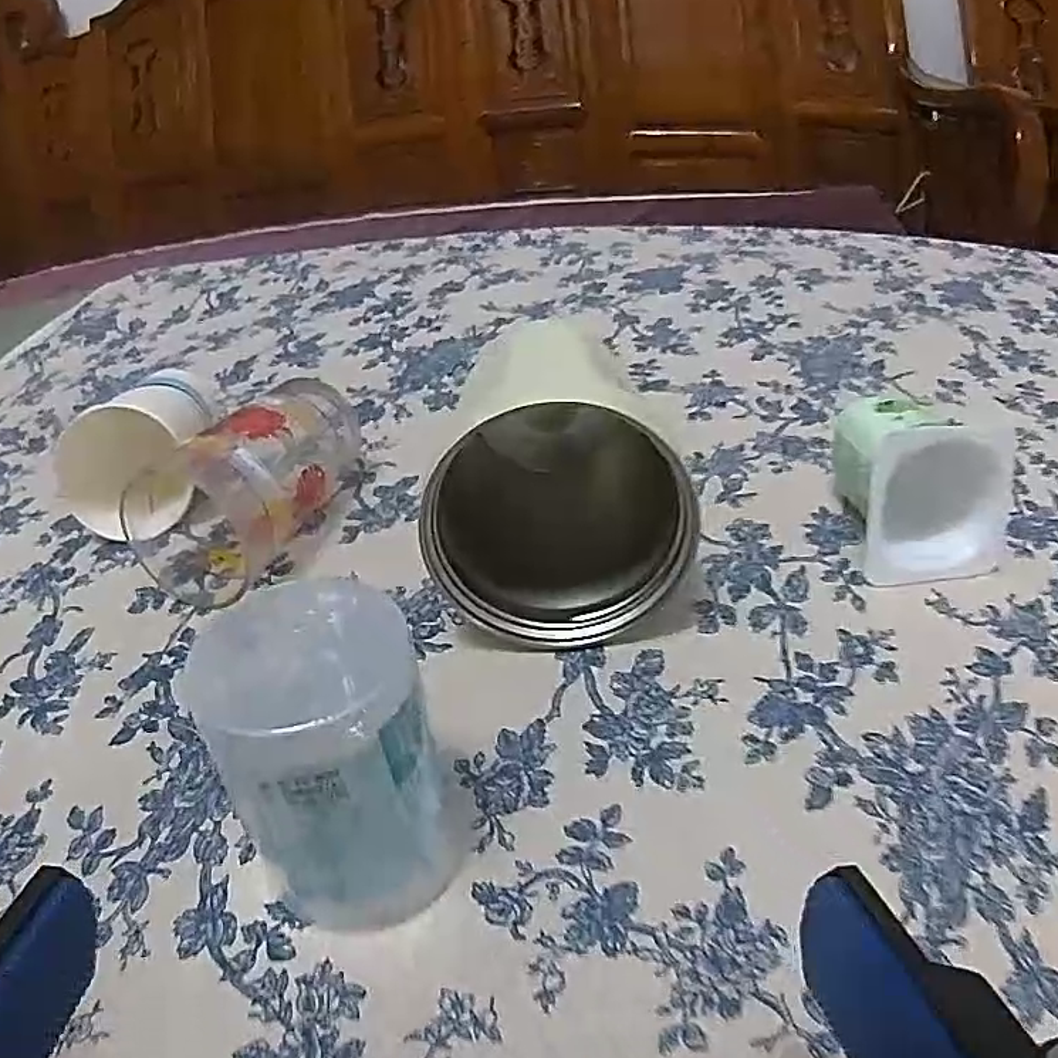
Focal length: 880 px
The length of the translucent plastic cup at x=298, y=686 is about 95 mm.
